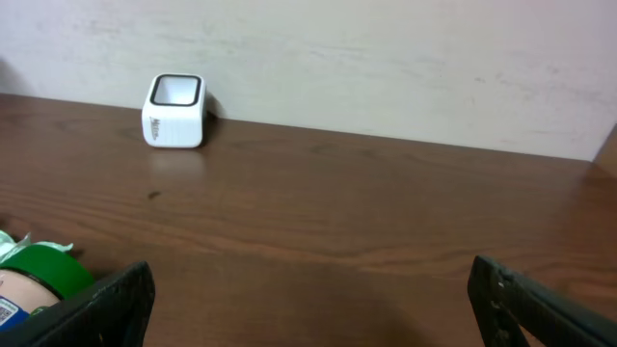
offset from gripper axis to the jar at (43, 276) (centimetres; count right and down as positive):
-17.5, 7.7
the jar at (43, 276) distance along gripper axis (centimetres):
8.6
